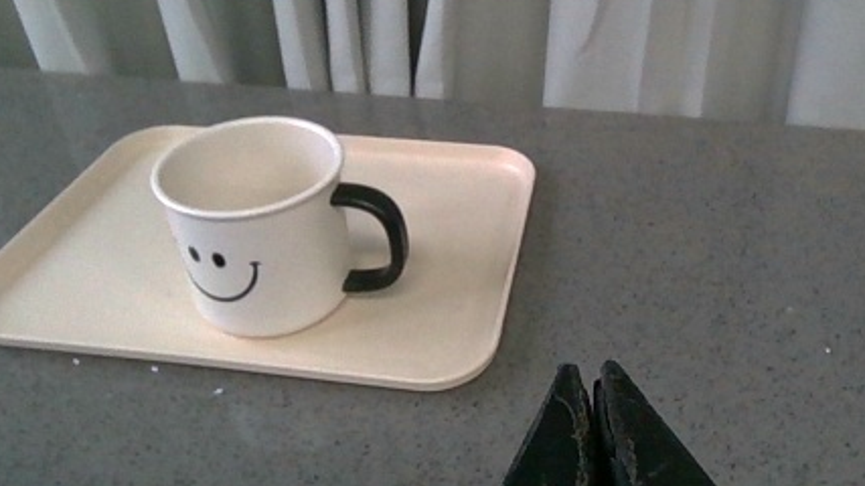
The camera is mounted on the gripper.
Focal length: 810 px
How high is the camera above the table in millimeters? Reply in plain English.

The camera is 302 millimetres above the table.

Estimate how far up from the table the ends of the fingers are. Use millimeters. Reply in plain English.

The tool tip's height over the table is 228 millimetres.

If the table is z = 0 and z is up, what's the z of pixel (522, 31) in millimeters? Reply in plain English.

Relative to the table, the height of pixel (522, 31) is 57 millimetres.

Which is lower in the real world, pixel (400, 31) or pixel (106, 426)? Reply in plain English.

The one that's lower is pixel (106, 426).

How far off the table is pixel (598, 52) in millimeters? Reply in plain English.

Measured up from the table, pixel (598, 52) is at 57 millimetres.

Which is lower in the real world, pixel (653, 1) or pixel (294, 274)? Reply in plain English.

Of pixel (653, 1) and pixel (294, 274), pixel (294, 274) is lower.

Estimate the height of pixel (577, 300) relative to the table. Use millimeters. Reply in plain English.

Pixel (577, 300) is 0 millimetres above the table.

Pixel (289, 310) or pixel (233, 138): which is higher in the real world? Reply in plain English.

Of pixel (289, 310) and pixel (233, 138), pixel (233, 138) is higher.

